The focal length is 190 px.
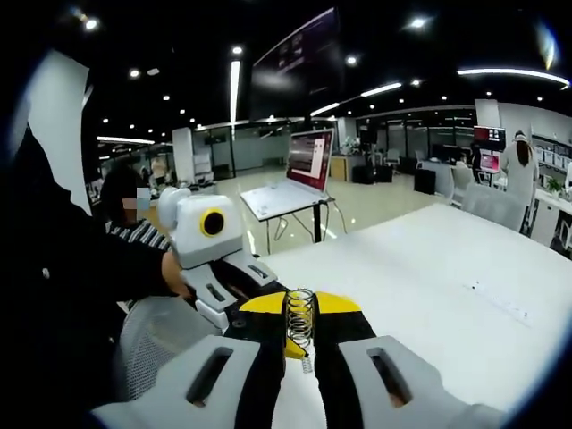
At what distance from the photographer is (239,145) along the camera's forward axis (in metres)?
5.088

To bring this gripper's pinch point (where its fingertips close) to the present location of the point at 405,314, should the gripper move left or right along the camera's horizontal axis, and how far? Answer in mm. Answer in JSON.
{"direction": "right", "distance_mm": 239}

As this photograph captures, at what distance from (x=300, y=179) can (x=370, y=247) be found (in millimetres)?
400

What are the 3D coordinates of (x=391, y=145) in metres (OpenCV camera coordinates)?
(2.800, -1.909, 4.681)

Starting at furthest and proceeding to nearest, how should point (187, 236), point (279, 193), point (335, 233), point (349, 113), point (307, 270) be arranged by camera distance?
1. point (349, 113)
2. point (335, 233)
3. point (279, 193)
4. point (307, 270)
5. point (187, 236)

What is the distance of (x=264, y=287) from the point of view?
0.546 ft

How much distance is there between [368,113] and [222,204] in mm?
5768

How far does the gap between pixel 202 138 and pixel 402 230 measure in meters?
5.820

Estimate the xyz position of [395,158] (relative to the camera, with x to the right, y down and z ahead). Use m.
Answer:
(2.837, -1.479, 4.575)

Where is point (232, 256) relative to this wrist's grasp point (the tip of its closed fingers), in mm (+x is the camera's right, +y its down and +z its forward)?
(-67, -16, 63)

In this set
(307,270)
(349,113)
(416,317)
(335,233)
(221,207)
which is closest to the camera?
(221,207)

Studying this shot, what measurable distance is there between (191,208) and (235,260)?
0.069 metres

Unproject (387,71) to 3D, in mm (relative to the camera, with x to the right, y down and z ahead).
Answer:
(1803, -2678, 2552)

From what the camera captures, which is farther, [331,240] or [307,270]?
[331,240]

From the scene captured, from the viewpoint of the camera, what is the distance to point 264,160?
206.30 inches

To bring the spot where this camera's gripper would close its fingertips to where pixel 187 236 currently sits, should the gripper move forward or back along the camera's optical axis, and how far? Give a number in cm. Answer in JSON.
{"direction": "forward", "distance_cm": 2.2}

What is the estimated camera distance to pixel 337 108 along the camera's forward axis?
480.0cm

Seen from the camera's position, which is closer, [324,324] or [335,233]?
[324,324]

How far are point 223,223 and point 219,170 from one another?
5.632m

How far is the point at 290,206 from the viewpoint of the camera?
2.056ft

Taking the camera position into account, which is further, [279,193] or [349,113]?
[349,113]

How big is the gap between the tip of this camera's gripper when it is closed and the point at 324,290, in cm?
34.5

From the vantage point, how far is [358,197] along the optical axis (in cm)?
379.4

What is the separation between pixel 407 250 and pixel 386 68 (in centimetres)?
362.0

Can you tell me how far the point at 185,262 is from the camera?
0.149 m

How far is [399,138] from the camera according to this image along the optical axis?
4453mm

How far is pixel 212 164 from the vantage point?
5.176 meters
